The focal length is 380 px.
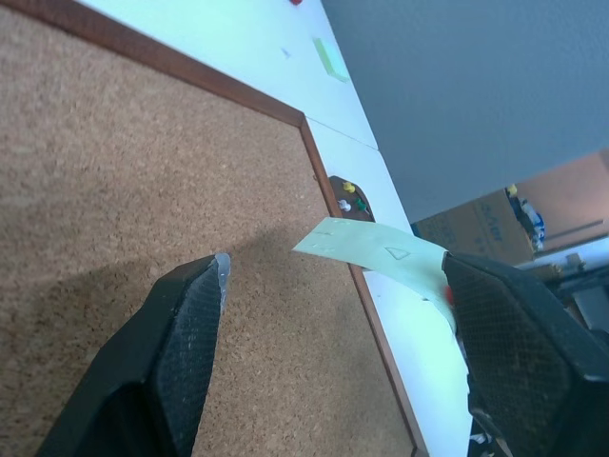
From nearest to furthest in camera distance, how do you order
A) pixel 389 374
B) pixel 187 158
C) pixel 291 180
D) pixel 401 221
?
pixel 187 158, pixel 291 180, pixel 389 374, pixel 401 221

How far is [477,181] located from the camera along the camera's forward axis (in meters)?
0.664

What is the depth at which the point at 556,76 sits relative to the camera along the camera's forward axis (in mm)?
595

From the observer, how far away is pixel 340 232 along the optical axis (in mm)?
180

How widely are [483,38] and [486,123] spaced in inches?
5.43

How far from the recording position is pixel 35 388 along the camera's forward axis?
0.307ft

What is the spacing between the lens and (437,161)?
2.228 feet

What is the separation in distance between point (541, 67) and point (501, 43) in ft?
0.244

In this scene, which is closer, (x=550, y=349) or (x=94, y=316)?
(x=550, y=349)

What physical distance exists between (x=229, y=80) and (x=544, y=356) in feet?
0.726

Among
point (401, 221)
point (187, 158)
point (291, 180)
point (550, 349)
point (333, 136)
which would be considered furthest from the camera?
point (401, 221)

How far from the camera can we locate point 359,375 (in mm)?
241

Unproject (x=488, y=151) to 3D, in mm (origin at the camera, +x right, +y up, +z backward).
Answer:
(321, 140, -649)

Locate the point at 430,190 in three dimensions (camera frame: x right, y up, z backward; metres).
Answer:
(0.233, 0.076, -0.691)

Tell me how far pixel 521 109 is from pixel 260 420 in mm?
666

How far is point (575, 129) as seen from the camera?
23.52 inches

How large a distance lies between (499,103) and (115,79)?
0.647 meters

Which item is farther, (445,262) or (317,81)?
(317,81)

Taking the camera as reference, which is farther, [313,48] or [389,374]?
[313,48]

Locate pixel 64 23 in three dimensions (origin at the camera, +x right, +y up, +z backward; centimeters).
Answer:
(-9.1, 8.0, -14.0)

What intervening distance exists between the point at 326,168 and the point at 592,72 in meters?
0.513

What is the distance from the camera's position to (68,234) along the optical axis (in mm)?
114

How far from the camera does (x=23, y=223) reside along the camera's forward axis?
0.343ft
